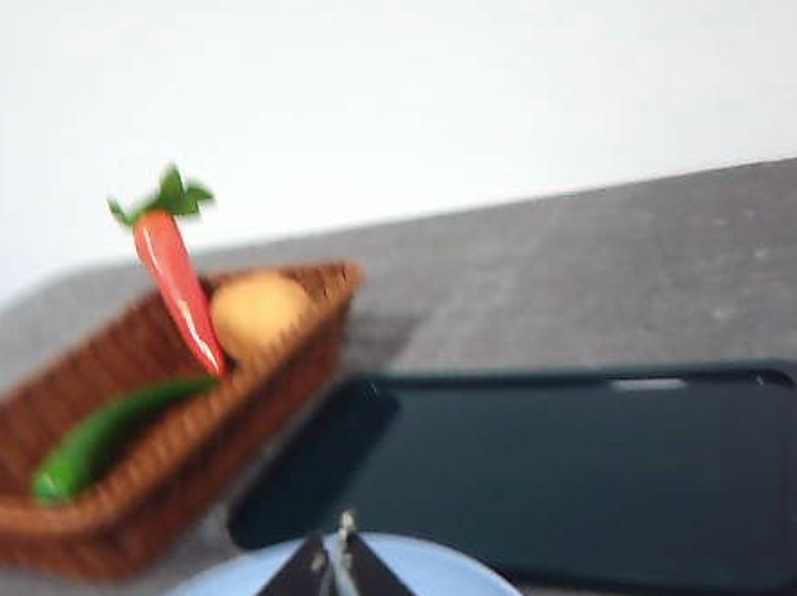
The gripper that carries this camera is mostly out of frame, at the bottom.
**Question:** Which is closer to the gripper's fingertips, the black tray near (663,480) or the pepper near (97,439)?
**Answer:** the black tray

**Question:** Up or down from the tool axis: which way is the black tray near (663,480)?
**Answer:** down

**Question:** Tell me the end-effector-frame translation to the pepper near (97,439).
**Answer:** left: 13.8 cm; down: 12.2 cm; forward: 32.8 cm

